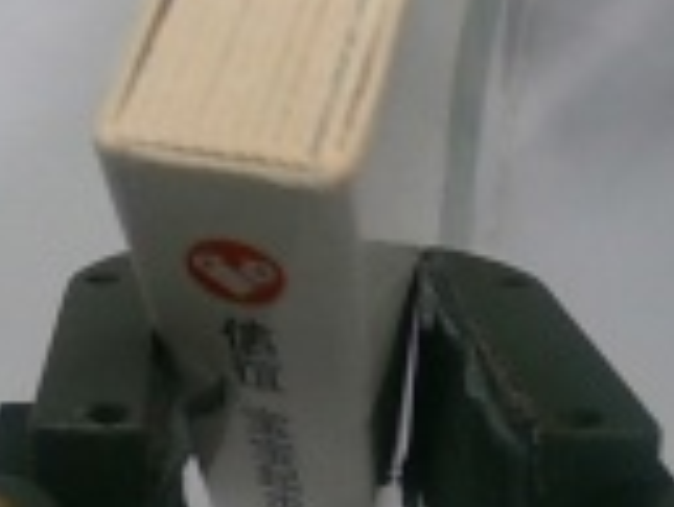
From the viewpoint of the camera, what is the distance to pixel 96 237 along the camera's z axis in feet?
0.710

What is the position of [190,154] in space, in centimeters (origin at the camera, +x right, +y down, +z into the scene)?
(-1.0, -0.6, 7.3)

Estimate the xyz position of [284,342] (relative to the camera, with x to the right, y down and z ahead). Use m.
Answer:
(-0.004, 0.007, 0.085)

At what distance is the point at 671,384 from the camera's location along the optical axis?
21.2 cm

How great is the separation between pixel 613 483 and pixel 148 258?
0.036 metres

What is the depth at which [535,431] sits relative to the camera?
7.9 cm

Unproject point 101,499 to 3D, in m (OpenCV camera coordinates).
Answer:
(-0.017, 0.017, 0.078)

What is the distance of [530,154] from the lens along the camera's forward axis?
9.50 inches

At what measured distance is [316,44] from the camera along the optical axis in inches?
3.04

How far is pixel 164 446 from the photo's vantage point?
3.31 inches

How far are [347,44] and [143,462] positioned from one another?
3.2 cm

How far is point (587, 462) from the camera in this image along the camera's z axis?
78 mm

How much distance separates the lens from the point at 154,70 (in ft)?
0.252

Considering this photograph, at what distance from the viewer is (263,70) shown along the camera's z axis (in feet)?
0.250
